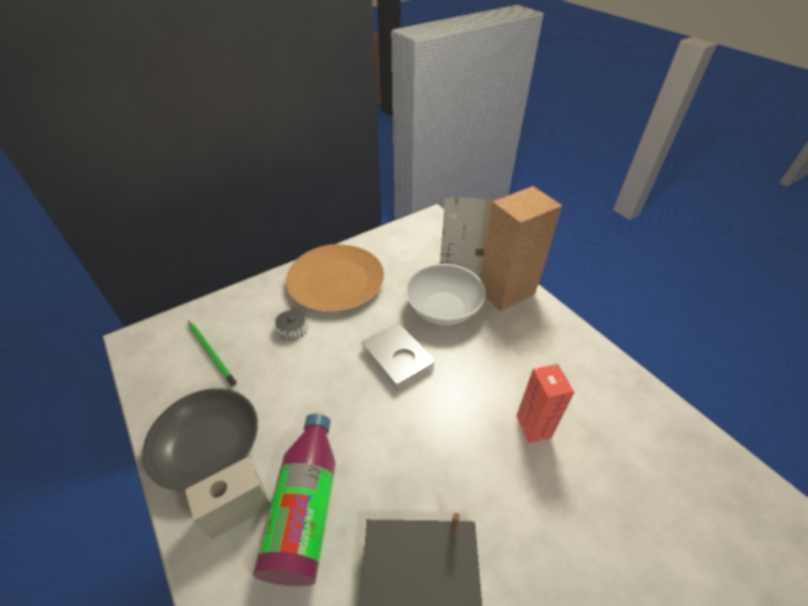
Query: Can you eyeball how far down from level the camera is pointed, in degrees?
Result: 46
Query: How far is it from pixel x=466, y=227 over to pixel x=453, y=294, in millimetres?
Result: 106
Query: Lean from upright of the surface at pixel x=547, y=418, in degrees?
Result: 0
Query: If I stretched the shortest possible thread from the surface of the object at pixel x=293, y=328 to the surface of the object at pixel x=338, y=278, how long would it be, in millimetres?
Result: 12
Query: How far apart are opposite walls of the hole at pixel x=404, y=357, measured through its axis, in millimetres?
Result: 31
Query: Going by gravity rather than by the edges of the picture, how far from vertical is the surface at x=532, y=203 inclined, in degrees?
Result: 90
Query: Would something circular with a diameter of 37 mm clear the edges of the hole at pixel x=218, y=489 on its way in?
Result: no
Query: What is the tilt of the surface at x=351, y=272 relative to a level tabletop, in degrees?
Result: 0
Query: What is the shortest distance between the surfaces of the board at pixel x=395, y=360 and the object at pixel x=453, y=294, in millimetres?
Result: 29
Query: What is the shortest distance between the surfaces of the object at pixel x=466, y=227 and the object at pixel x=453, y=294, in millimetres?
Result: 27
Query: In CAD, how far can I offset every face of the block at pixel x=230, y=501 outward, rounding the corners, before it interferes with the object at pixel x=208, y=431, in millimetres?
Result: 8
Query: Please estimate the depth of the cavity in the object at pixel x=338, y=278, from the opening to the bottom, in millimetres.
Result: 12
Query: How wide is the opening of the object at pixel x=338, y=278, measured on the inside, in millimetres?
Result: 150
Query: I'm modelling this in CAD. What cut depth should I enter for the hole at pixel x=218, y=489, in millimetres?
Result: 28
